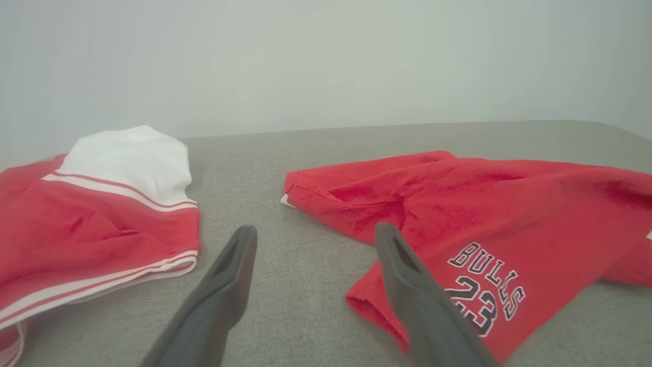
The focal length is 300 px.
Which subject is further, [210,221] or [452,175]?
[210,221]

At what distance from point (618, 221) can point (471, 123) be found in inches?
12.74

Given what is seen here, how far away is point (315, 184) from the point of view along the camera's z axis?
10.73 inches

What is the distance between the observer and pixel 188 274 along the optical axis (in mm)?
225

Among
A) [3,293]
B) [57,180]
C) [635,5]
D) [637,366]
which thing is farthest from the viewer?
[635,5]

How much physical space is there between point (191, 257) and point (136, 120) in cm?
48.4

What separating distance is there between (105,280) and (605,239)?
1.204 ft

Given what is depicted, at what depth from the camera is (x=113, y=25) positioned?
1.634 ft

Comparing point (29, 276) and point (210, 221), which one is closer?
point (29, 276)

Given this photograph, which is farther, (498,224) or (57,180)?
(57,180)

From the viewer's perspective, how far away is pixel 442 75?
2.154 ft

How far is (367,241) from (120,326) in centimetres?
19.3

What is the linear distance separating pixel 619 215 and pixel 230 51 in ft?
1.908

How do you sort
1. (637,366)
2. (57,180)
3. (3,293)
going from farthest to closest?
1. (57,180)
2. (637,366)
3. (3,293)

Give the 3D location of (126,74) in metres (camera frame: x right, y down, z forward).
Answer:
(-0.355, -0.194, 0.539)

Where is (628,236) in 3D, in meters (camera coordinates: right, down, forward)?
(0.237, 0.041, 0.224)

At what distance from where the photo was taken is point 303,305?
0.210 m

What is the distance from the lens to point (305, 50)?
0.580 metres

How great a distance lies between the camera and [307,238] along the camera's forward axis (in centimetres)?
26.3

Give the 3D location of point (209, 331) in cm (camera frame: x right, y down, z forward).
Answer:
(-2.6, 3.4, 6.5)

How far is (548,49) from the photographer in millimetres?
664

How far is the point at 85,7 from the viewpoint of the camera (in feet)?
1.560

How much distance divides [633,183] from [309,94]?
518mm
